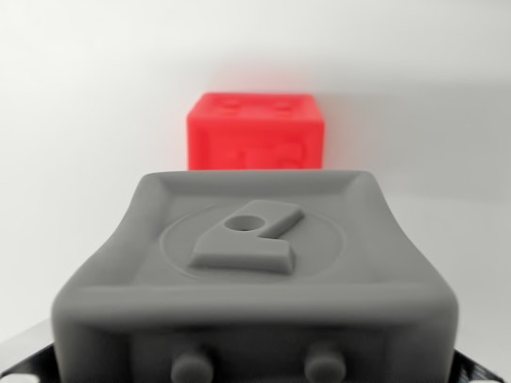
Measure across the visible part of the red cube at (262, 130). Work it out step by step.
True size: about 5.3 cm
Edge pixels: (188, 130), (323, 130)
Size in pixels = 323 - 188 = 135 px
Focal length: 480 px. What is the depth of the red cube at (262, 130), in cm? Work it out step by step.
Distance = focal length * true size / size in pixels = 480 * 5.3 / 135 = 18.8 cm
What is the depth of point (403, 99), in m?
0.233
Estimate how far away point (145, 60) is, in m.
0.228
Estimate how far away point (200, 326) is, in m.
0.068
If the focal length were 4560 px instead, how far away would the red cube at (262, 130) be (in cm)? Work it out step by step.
Distance = focal length * true size / size in pixels = 4560 * 5.3 / 135 = 179.0 cm
